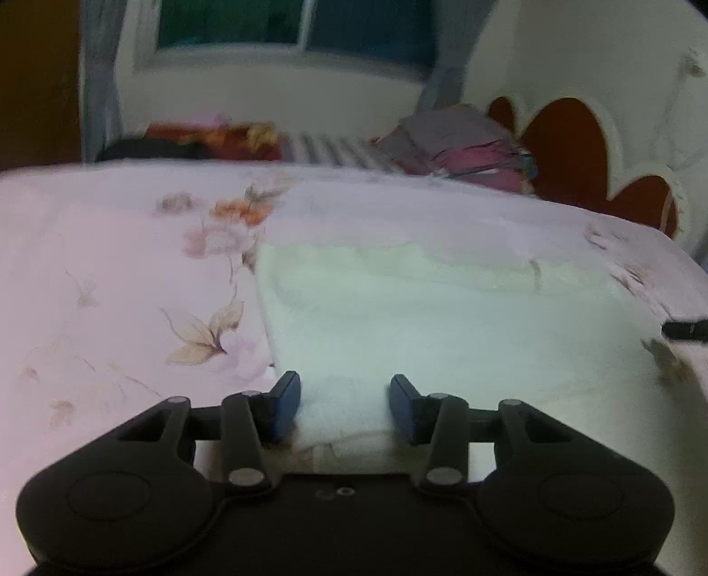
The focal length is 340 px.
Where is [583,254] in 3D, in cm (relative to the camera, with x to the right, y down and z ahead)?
(35.4, -5.6, 42.8)

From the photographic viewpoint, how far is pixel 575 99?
116.6cm

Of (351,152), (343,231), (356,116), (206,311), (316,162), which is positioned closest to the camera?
(206,311)

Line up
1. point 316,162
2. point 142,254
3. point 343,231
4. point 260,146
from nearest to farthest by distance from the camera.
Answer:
1. point 142,254
2. point 343,231
3. point 260,146
4. point 316,162

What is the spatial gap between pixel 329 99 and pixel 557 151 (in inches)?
49.59

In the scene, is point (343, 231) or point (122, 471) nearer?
point (122, 471)

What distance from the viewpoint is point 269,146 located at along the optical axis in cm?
109.7

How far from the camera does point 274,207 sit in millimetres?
320

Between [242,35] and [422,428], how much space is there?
201.3cm

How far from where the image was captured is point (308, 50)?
151.8 centimetres

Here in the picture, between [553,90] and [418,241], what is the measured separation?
171.6cm

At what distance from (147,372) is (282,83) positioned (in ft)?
6.14

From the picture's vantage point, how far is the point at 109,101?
3.966 feet

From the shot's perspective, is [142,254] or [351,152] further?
[351,152]

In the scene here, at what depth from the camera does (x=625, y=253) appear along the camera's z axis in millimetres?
495

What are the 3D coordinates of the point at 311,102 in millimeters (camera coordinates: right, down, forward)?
(-237, -1053, 1682)

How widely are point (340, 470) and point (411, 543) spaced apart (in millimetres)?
103

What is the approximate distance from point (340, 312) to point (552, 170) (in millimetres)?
1650

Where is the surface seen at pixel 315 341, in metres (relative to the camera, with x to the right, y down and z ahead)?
(-0.022, 0.032, 0.194)

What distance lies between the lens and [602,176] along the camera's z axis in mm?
1113

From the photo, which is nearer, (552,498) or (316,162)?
(552,498)

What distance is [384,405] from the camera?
0.552 ft

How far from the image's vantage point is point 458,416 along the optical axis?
9.2cm
